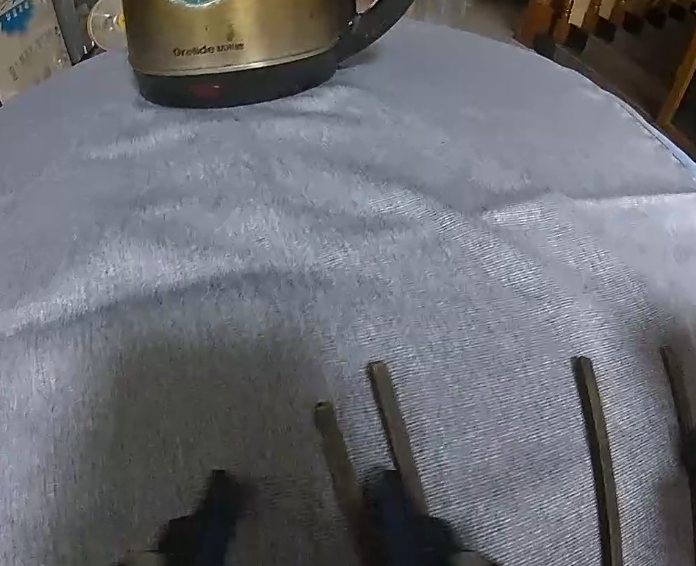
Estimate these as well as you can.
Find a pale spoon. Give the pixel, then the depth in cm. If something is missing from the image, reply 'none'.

none

Any desk in view? (yes/no)

yes

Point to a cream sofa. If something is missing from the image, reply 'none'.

none

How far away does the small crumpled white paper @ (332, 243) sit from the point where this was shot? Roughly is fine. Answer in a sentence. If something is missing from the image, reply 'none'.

none

Which is further into the scene, point (271, 452) or point (309, 137)? Answer in a sentence.

Point (309, 137) is deeper.

